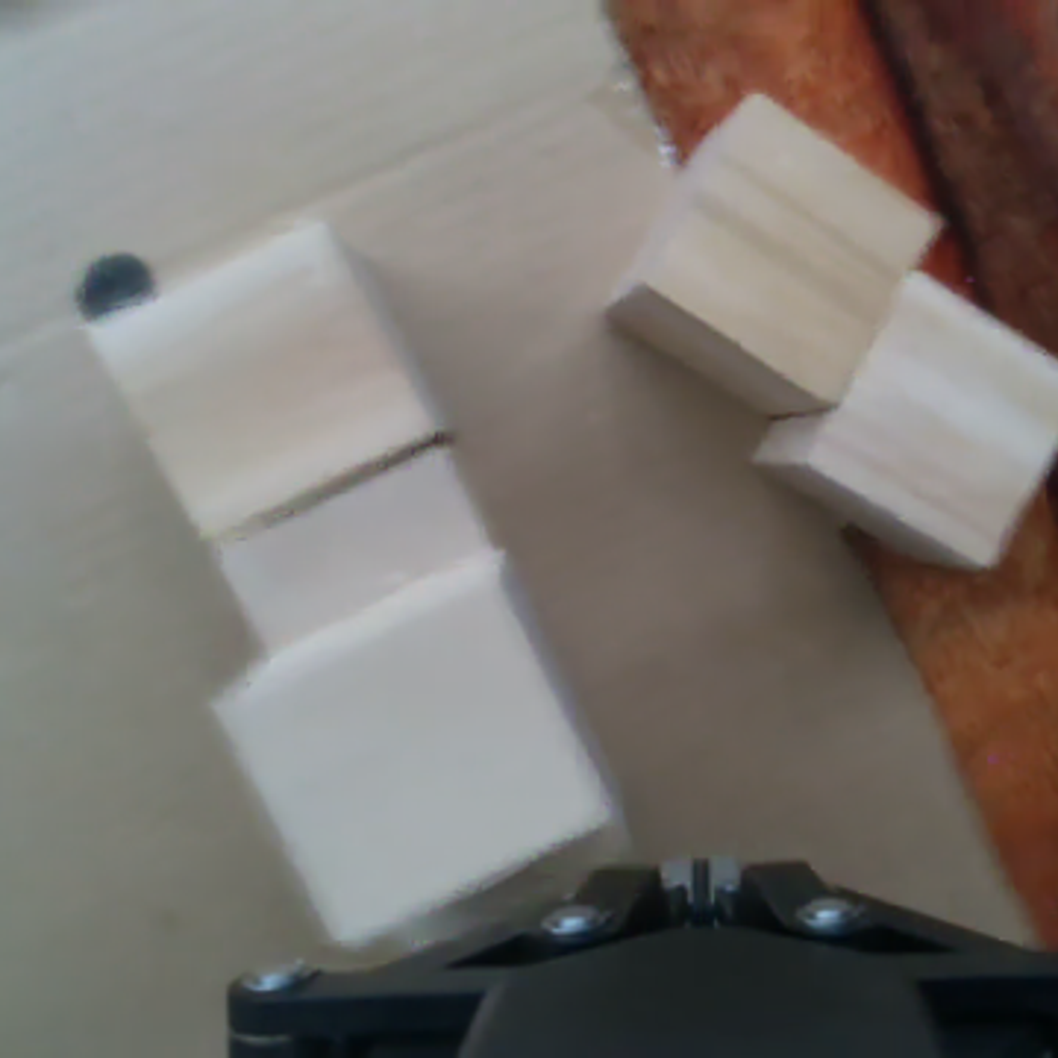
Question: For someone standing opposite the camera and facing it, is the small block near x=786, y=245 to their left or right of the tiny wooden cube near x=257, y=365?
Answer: left

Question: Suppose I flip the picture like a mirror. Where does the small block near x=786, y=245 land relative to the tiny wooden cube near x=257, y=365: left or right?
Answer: left

